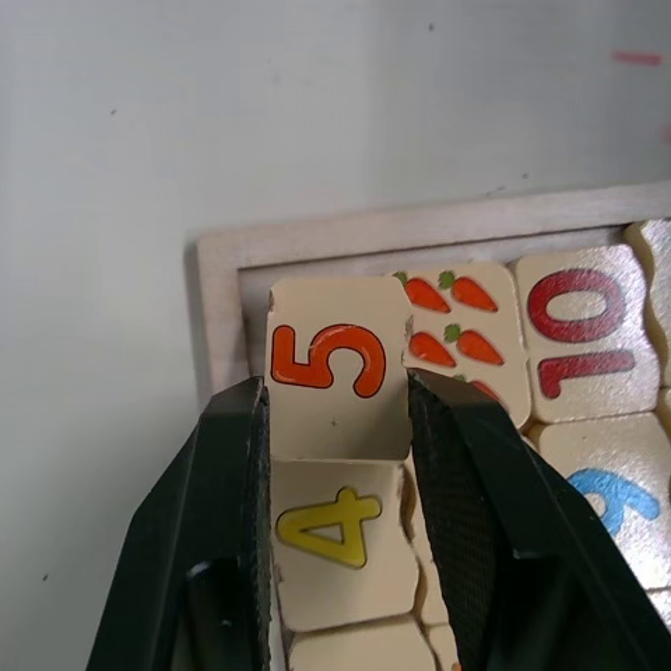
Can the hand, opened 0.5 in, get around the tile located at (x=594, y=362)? no
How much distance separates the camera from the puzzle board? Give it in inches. Depth: 4.5 in.
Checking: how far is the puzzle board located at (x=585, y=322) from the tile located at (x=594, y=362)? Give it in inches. My estimate is 0.3 in.
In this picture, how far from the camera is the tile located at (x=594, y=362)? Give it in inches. 4.5 in.
